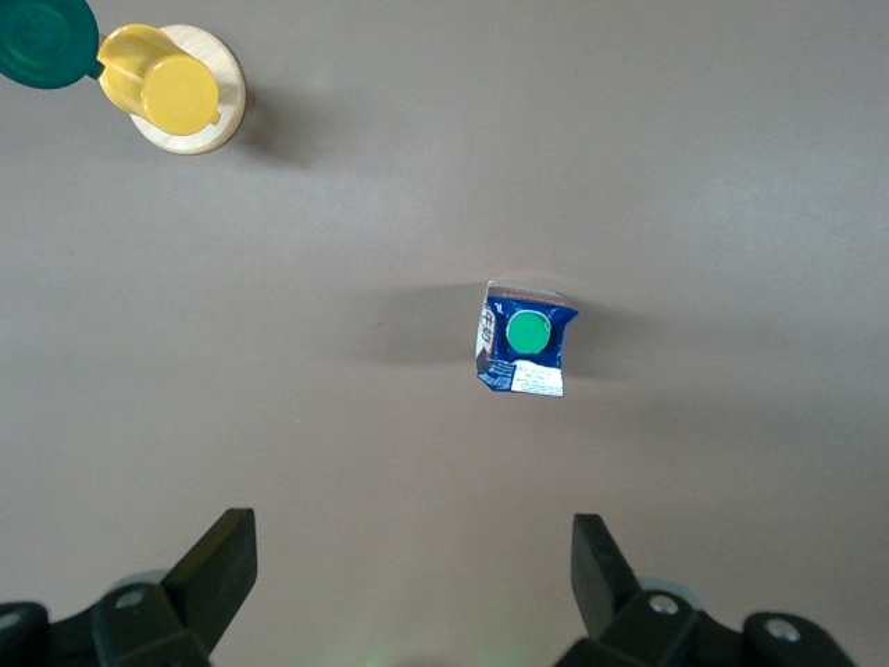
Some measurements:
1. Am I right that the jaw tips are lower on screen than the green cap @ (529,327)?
Yes.
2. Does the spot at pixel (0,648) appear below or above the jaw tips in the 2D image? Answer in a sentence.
The spot at pixel (0,648) appears below the jaw tips in the 2D image.
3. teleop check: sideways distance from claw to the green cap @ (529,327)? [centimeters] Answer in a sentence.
Centering the tool tip on the green cap @ (529,327) calls for a sideways translation of 7.0 cm to the right.
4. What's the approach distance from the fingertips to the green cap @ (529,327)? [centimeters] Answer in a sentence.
The green cap @ (529,327) lies ahead of the gripper tips, along the gripper axis, by 24.4 cm.
